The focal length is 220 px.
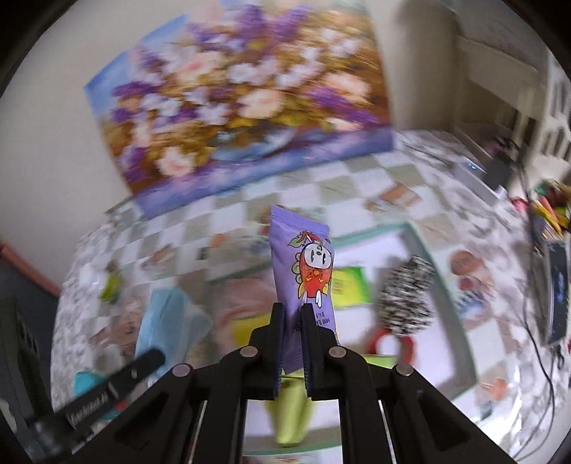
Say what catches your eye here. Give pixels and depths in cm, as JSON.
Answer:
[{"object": "purple packet", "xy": [303, 264], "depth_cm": 12.5}, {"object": "flower painting", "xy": [242, 106], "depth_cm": 32.2}, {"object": "tray", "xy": [439, 283], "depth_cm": 21.6}]

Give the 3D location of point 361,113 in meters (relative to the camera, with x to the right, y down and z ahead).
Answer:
(0.136, -0.257, 0.335)

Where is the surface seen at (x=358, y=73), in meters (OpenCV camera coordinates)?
(0.125, -0.320, 0.283)

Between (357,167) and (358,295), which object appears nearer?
(358,295)

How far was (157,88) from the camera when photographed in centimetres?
26.9

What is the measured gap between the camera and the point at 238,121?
340 mm

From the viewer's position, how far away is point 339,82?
11.68 inches

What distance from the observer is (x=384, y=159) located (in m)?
0.37

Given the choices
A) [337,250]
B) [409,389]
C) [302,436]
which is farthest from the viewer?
[337,250]

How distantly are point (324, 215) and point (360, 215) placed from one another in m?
0.06

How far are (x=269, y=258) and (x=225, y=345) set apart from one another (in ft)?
0.46

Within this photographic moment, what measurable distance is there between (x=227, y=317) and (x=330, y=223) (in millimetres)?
198

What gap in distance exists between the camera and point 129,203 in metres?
0.47

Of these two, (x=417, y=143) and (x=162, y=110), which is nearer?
(x=162, y=110)

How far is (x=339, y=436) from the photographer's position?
0.572 feet

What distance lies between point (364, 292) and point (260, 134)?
32.0cm

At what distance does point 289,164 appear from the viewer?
401mm

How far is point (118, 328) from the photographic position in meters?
0.29
